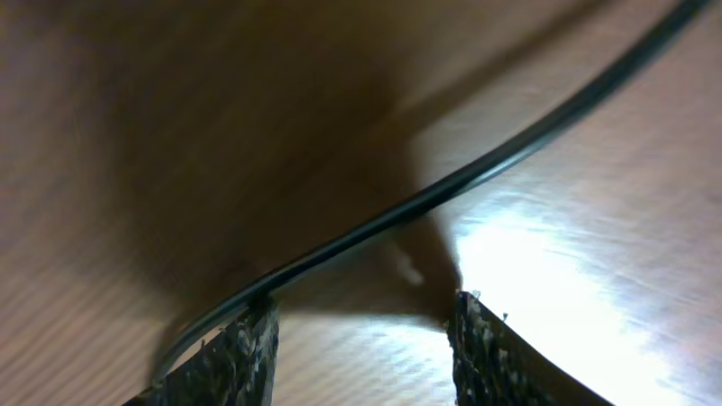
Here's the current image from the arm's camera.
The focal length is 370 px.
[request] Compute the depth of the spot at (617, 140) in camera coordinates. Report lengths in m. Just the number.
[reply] 0.085
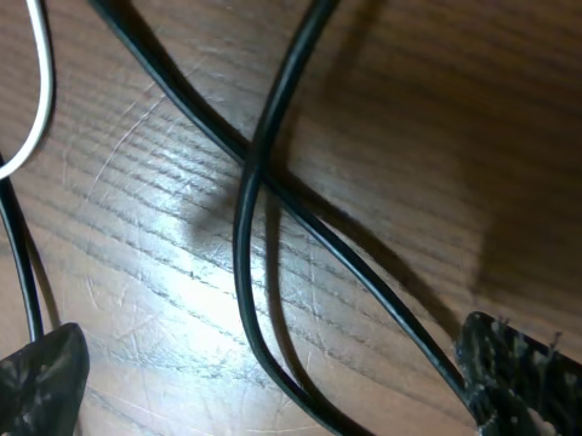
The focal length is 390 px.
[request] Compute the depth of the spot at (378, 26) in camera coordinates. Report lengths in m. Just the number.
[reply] 0.093
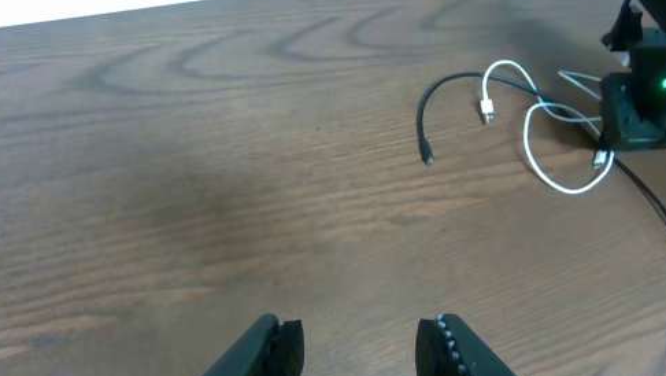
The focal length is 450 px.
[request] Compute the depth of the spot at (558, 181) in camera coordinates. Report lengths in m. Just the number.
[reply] 0.466
